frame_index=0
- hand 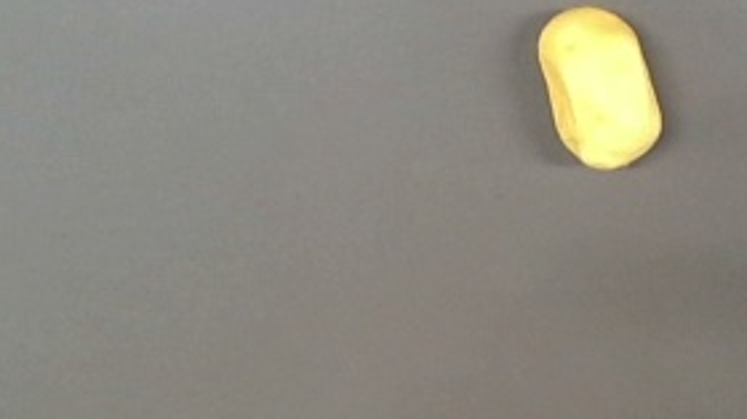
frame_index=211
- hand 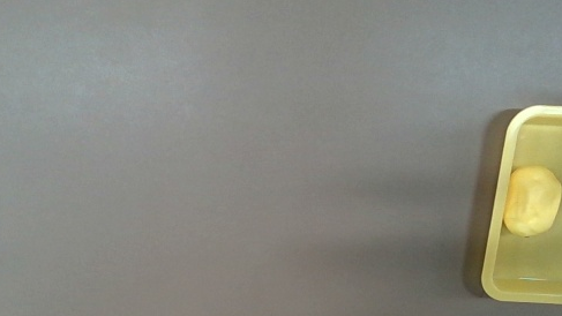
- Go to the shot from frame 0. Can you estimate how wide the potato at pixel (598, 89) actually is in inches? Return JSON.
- {"answer_in": 2.4}
